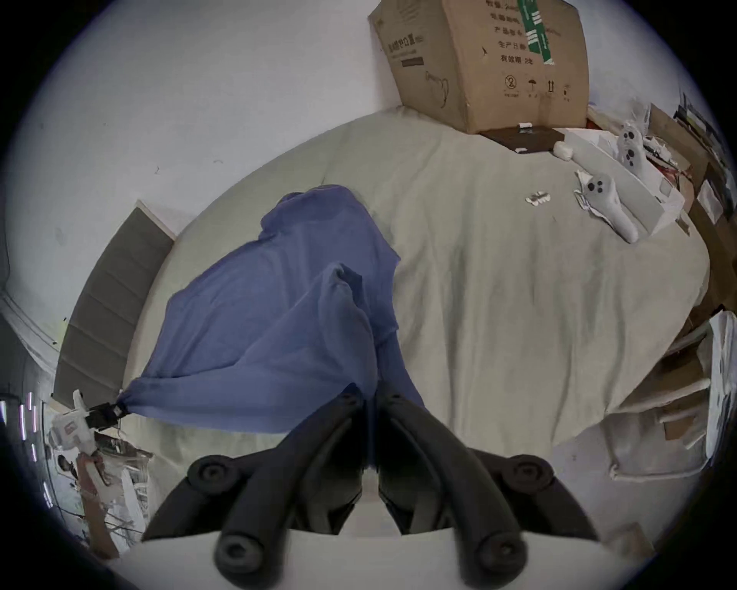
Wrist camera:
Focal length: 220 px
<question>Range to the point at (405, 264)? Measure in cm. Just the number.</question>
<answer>26.4</answer>
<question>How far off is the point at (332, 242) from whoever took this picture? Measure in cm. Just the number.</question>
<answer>26.9</answer>
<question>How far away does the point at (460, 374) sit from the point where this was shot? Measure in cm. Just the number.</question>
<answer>18.0</answer>
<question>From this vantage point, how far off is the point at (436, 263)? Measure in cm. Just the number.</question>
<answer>25.0</answer>
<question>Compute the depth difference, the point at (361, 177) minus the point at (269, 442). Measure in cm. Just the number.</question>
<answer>22.3</answer>
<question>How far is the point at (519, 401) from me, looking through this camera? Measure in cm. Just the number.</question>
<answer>14.7</answer>
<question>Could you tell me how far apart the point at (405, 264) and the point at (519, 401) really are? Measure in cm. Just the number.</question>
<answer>19.6</answer>
